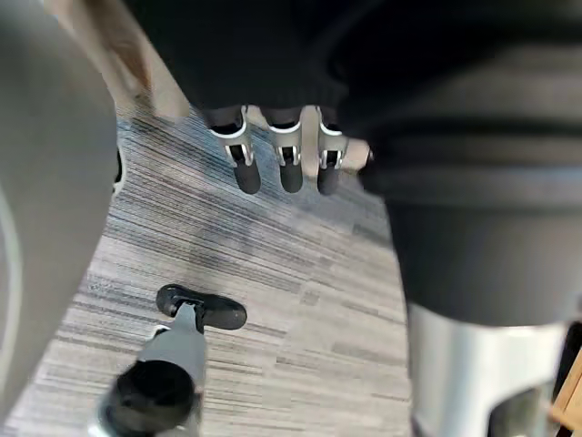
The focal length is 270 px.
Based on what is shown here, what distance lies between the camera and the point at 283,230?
0.638 metres

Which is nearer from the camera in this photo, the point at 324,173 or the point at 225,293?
the point at 324,173

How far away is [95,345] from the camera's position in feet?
1.894

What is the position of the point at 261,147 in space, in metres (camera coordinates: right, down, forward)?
(-0.079, -0.170, 0.586)

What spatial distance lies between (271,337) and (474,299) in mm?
697

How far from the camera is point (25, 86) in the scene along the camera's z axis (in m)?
0.081

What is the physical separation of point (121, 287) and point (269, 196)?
359 millimetres

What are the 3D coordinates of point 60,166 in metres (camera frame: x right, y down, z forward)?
(-0.081, -0.021, 0.093)

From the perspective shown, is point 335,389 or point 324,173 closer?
point 324,173

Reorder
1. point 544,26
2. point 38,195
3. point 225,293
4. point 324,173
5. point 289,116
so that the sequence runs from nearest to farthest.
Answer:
point 544,26 < point 38,195 < point 289,116 < point 324,173 < point 225,293

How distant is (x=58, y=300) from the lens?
0.333ft

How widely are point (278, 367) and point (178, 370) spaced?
17.63 inches

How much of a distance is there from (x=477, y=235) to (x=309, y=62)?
0.053 metres

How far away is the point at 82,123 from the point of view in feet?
0.344

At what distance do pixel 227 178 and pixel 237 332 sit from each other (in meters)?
0.367

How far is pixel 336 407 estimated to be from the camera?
0.825m

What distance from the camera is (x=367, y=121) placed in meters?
0.060

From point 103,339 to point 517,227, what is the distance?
0.732m

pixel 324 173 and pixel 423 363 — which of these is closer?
pixel 423 363

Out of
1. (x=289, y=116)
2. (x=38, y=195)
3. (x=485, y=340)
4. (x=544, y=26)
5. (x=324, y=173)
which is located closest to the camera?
(x=544, y=26)

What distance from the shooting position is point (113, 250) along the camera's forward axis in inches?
21.63

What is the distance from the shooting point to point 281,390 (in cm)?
74.6

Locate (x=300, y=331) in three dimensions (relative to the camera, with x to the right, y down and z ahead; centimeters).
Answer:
(0.5, 27.5, 72.0)
